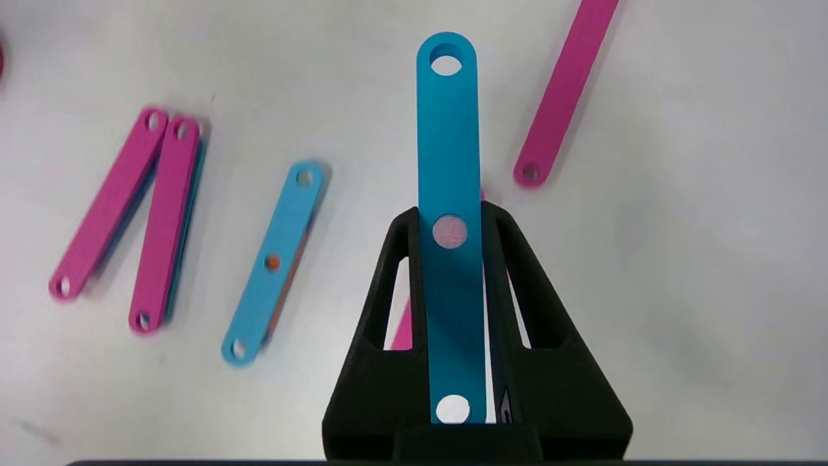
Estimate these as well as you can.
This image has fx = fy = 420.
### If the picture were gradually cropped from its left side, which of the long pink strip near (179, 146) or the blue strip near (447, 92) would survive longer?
the blue strip

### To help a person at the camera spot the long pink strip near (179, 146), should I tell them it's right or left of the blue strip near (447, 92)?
left

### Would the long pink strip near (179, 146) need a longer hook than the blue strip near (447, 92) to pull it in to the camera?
yes

